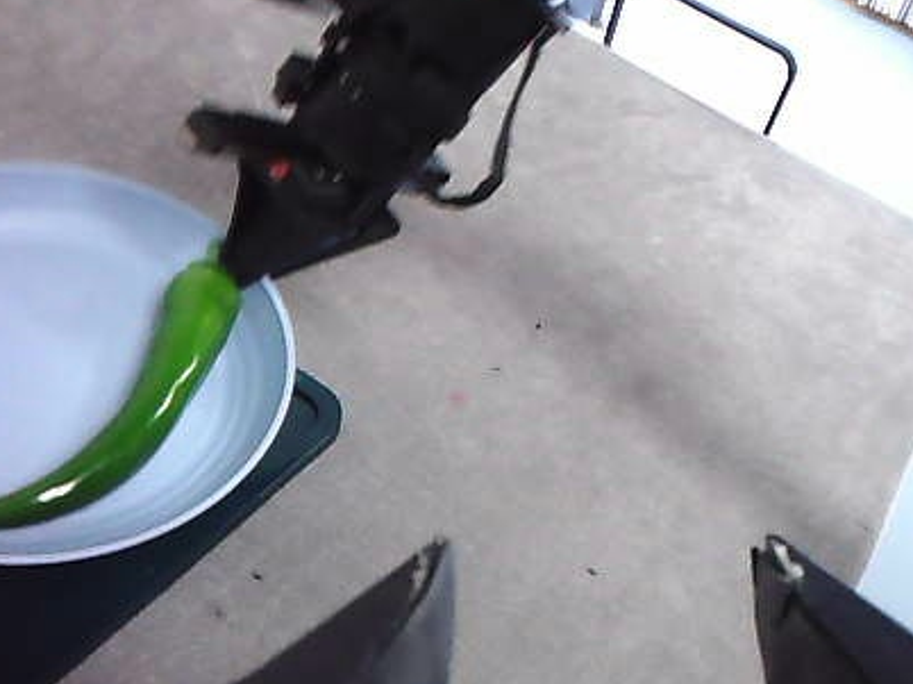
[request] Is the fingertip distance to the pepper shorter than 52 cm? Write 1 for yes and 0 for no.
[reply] 1
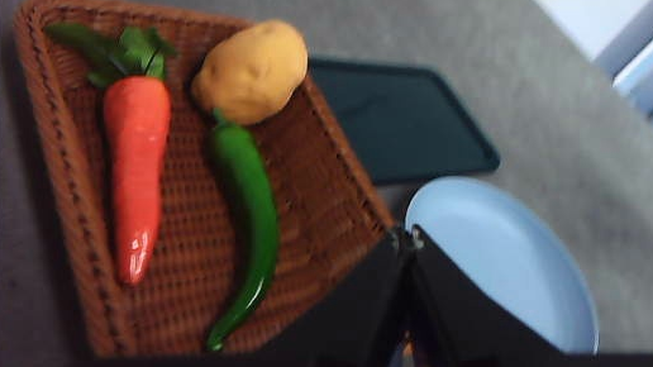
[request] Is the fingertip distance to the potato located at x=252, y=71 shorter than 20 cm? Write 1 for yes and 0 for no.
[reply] 0
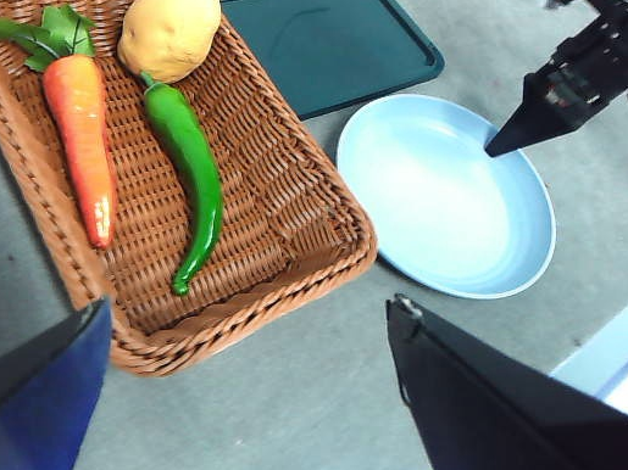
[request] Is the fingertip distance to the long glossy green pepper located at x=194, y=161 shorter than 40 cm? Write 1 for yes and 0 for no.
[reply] 1
